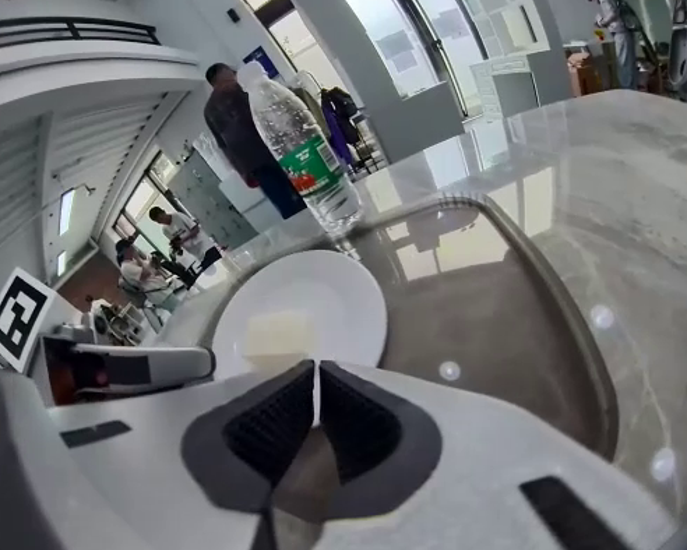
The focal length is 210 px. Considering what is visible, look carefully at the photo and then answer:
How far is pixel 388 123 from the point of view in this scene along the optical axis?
1221 millimetres

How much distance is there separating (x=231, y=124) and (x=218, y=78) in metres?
0.360

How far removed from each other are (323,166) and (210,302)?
0.999ft

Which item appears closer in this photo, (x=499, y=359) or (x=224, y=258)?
(x=499, y=359)

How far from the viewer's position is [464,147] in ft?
0.919

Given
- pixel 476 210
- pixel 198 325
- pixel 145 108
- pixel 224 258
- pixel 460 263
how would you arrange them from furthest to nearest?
1. pixel 145 108
2. pixel 224 258
3. pixel 198 325
4. pixel 476 210
5. pixel 460 263

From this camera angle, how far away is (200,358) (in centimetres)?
13.5

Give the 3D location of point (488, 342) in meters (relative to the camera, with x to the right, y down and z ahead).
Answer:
(0.081, 0.039, 0.107)

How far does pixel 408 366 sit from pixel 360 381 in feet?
0.152

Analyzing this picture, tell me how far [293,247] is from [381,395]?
26.6cm

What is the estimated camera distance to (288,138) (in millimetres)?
190

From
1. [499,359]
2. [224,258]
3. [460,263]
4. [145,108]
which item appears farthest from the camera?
[145,108]

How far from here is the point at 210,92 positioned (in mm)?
1874

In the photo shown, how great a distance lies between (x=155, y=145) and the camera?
2305 millimetres

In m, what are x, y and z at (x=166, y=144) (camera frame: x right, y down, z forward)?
(-2.695, -1.999, 2.202)

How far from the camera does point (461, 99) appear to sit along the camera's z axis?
84.58 inches

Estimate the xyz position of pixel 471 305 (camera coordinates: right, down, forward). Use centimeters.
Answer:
(8.2, 2.0, 12.7)

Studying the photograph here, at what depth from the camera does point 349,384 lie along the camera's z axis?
84 mm

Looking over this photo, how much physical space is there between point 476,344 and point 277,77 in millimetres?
3196

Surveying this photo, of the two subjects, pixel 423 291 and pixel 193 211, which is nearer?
pixel 423 291

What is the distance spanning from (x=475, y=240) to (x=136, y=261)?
281.1 centimetres

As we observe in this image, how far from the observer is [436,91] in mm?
1060

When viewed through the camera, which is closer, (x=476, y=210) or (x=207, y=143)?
(x=476, y=210)
